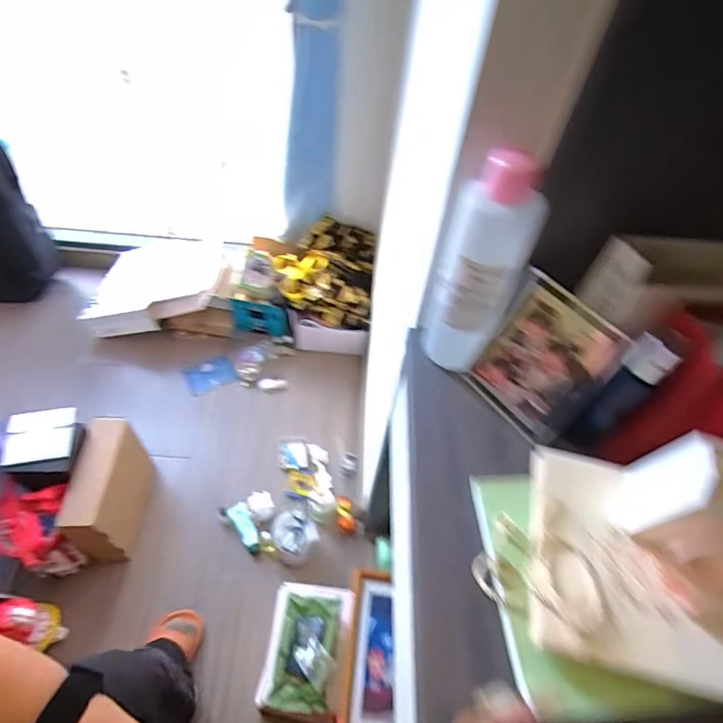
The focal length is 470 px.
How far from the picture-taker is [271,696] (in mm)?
849

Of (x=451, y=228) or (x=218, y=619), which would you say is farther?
(x=218, y=619)

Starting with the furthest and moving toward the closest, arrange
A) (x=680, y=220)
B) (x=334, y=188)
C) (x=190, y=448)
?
(x=334, y=188), (x=190, y=448), (x=680, y=220)

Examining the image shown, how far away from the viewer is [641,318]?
0.462 meters

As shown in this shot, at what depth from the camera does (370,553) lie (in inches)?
46.95

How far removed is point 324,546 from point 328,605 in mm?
299

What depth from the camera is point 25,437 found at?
1.019 meters

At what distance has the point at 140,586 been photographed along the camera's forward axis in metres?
1.141

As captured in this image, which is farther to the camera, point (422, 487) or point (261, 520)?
point (261, 520)

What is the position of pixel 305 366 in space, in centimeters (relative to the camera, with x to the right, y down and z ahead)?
(-18.0, 1.6, 150.8)

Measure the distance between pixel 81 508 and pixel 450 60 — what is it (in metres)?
1.231

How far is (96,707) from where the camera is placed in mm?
289

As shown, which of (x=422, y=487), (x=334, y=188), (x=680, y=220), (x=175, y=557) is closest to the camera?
(x=680, y=220)

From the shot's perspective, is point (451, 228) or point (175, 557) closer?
point (451, 228)

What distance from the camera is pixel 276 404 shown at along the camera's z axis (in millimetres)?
1455

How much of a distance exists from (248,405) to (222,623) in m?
0.595

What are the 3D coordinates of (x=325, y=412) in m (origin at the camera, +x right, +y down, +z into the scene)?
(-0.109, 0.154, 1.428)

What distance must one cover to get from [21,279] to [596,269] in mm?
1676

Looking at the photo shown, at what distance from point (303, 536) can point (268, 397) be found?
0.495m

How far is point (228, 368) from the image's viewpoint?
1494 mm

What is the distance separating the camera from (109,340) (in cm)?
149.3

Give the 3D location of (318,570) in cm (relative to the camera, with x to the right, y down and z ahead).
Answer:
(-10.7, 52.1, 117.5)

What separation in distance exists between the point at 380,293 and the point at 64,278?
107.1cm
